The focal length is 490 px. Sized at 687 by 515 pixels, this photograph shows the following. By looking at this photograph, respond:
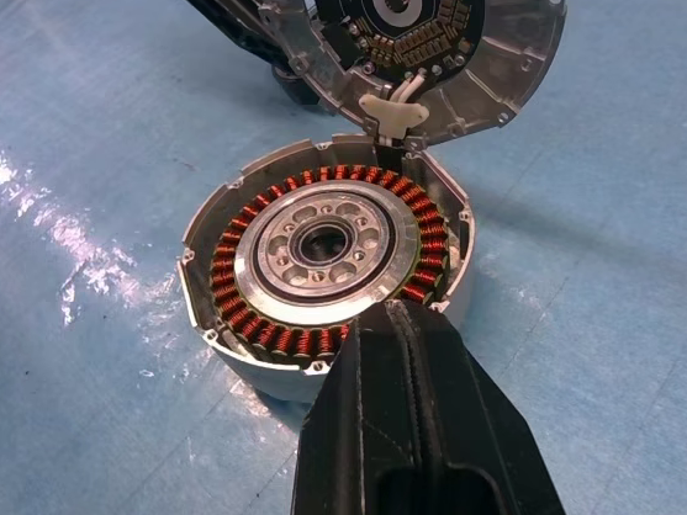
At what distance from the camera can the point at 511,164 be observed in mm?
202

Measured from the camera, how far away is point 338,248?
16.6cm

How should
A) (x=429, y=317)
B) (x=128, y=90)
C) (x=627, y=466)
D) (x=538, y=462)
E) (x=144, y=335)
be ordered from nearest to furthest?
1. (x=538, y=462)
2. (x=429, y=317)
3. (x=627, y=466)
4. (x=144, y=335)
5. (x=128, y=90)

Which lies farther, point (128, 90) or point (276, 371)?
point (128, 90)

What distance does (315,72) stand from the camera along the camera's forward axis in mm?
173

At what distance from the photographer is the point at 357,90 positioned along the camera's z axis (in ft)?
0.56

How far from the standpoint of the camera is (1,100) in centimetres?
34.5

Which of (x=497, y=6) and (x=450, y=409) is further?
(x=497, y=6)

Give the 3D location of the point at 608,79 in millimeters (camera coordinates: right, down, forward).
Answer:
(119, -80, 219)

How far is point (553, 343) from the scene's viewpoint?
0.15m

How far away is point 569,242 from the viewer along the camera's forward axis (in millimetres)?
175

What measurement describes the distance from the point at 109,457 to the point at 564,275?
16.9cm

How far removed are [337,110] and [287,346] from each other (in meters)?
0.09

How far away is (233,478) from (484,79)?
0.14 metres

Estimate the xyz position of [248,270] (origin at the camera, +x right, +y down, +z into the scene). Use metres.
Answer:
(-0.031, 0.004, 0.161)

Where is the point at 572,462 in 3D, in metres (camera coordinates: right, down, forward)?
(0.063, 0.057, 0.134)

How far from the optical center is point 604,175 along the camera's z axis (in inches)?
7.40

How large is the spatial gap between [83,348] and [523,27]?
19.4 cm

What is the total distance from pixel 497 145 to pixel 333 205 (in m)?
0.09

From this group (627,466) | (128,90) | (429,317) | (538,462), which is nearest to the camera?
(538,462)

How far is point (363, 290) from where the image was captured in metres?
0.15

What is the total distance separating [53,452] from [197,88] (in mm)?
213

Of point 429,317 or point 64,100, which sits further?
point 64,100
